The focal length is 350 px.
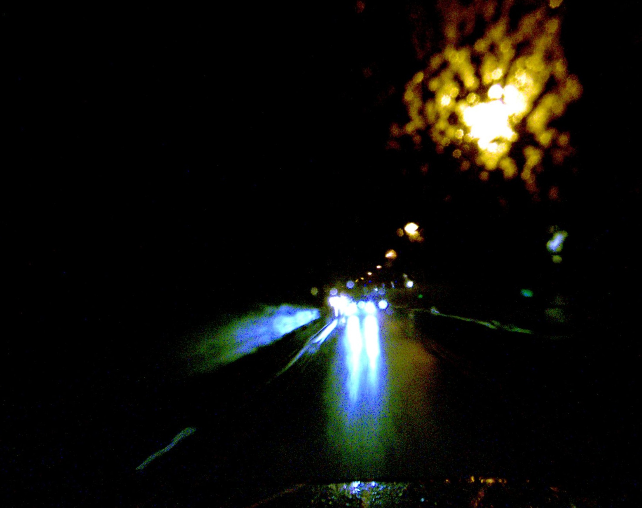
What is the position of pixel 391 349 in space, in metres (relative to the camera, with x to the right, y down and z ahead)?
(2.14, 2.91, 10.52)

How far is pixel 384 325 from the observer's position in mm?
19144

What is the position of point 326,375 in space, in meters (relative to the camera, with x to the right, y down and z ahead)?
(0.08, 2.59, 7.45)

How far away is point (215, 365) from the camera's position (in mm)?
7210

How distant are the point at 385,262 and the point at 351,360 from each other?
93.2 ft

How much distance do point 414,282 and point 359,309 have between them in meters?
16.8

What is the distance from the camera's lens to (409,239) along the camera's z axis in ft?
70.0

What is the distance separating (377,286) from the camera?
75.9m

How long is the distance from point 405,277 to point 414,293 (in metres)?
4.76

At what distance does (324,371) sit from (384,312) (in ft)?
80.5

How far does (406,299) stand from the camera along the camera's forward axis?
4836cm

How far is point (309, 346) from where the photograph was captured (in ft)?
36.3

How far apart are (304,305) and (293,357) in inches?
375

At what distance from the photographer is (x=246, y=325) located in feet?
31.0

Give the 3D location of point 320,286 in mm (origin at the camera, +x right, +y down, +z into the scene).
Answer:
(-89, 2369, 26646)

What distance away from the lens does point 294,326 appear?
49.2 feet

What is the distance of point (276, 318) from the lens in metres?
12.6

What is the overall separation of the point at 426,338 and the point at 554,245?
568cm
